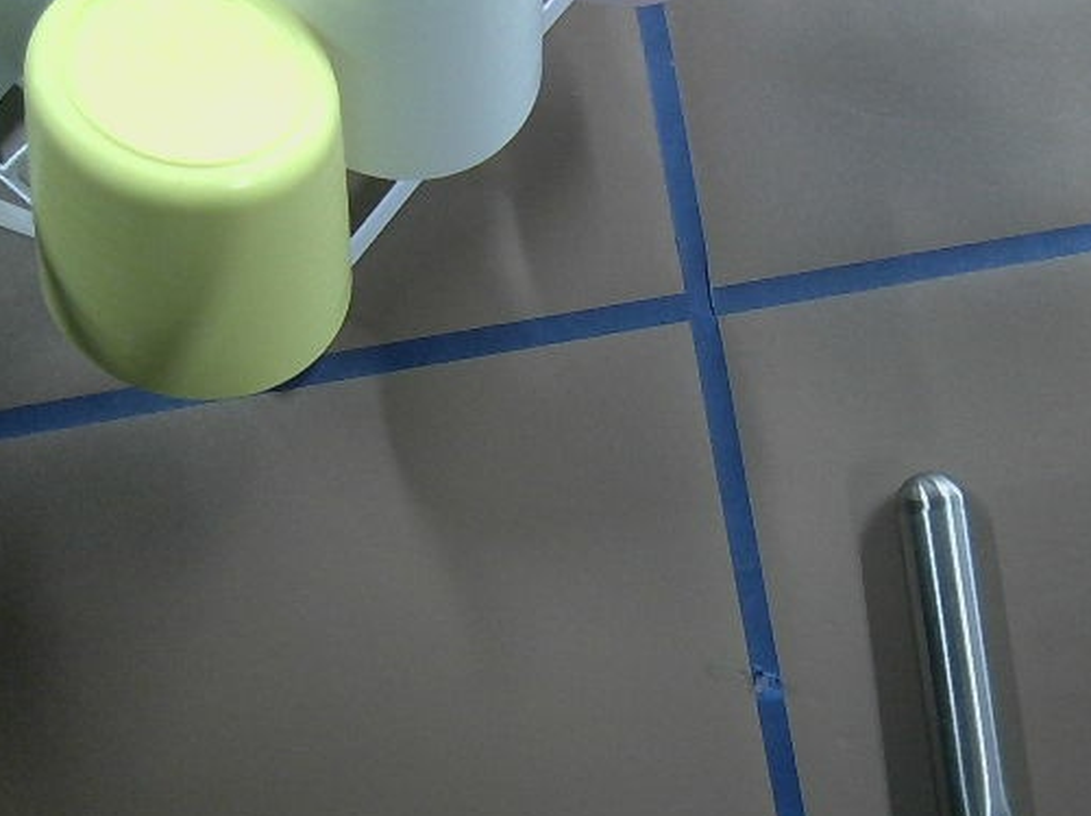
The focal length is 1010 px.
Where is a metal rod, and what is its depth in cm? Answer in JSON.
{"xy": [941, 560], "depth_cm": 33.7}
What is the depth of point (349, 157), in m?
0.255
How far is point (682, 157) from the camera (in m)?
0.349
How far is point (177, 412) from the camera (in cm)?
34.4
